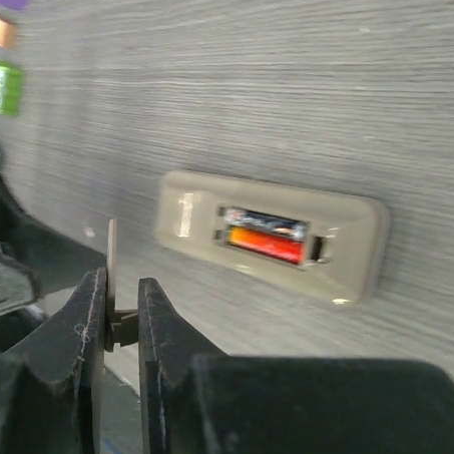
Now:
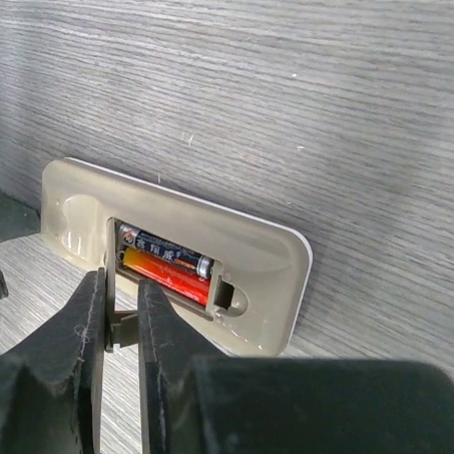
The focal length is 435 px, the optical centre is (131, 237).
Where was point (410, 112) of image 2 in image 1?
[449, 99]
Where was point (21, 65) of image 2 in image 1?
[144, 112]
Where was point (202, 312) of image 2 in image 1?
[296, 266]
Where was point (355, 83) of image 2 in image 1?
[406, 86]
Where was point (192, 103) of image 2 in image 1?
[283, 119]
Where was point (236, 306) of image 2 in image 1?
[325, 256]
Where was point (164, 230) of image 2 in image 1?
[264, 208]
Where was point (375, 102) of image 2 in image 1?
[423, 96]
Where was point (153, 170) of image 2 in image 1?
[251, 173]
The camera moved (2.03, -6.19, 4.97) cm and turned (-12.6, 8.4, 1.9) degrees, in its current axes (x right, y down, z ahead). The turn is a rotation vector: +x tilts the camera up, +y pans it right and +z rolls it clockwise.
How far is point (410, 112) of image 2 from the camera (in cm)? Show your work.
Match in image 1: (449, 99)
Lens distortion: too large to triangulate
Depth by eye ≈ 12.2 cm
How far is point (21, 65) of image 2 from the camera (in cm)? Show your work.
Match in image 1: (144, 112)
Lens distortion: small
Corrected for the turn = (144, 112) rotated by (12.6, -8.4, -1.9) degrees = (72, -1)
Disparity in y = -1 - 65 = -66 px
Pixels from centre = -1 - 237 = -238 px
Depth = (focal length · move down - pixels from centre · move ahead) / disparity = (435 · (-6.19) - (-238) · 4.97) / (-66) = (-2692.65 - (-1182.86)) / (-66) = -1509.79 / (-66) = 22.9 cm
